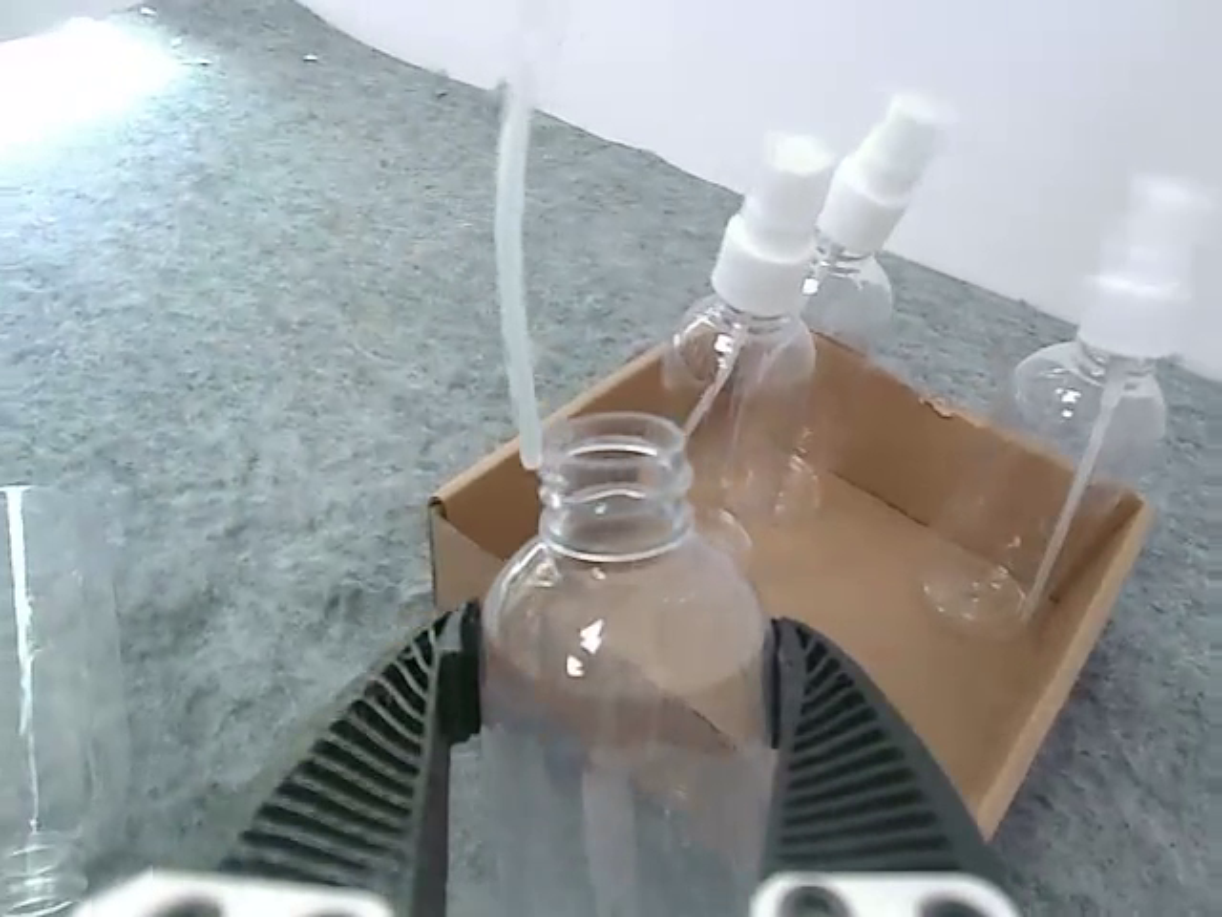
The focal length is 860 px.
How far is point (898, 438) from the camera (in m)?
0.318
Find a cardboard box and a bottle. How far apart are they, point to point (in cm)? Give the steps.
Cardboard box: pixel (982, 702), depth ≈ 27.0 cm
Bottle: pixel (625, 631), depth ≈ 11.8 cm
Difference in the image plane ≈ 12.2 cm
Depth difference = 27.0 - 11.8 = 15.2 cm
Distance = √(difference in the image plane² + depth difference²) = √(12.2² + 15.2²) = 19.5 cm
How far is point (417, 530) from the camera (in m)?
0.290
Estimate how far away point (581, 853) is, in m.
0.132
